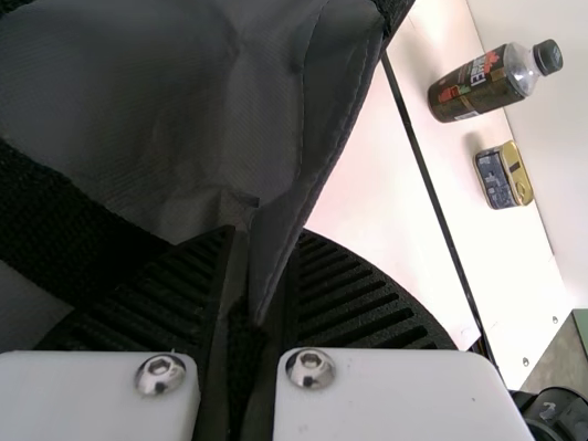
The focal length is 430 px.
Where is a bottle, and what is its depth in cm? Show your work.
Location: (502, 77)
Edges: (483, 55), (507, 104)
Size in the image = √((507 - 483)² + (104 - 55)²) = 55 px
Actual size ≈ 7.1 cm
Depth = focal length × actual size / size in the image = 430 × 7.1 / 55 = 55.5 cm
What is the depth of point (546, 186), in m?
0.76
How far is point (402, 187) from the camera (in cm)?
53.7
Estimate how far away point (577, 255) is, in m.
0.76
